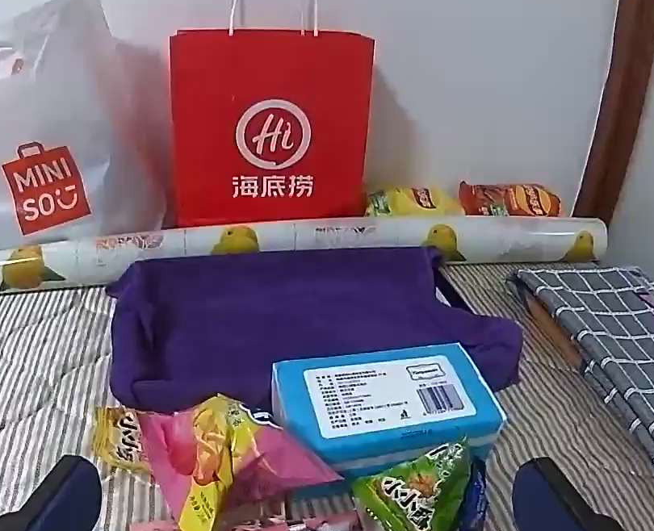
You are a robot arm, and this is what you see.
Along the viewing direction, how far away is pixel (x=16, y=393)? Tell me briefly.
14.9 inches, roughly.
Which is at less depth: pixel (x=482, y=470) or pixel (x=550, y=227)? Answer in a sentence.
Pixel (x=482, y=470) is the nearer one.
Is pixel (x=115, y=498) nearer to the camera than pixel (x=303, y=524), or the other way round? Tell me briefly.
Pixel (x=303, y=524).
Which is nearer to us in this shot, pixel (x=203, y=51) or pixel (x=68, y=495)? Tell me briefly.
Going with pixel (x=68, y=495).
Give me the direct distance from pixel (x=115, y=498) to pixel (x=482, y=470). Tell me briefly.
roughly 10.2 inches
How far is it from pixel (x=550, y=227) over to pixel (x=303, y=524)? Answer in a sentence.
My estimate is 22.2 inches.
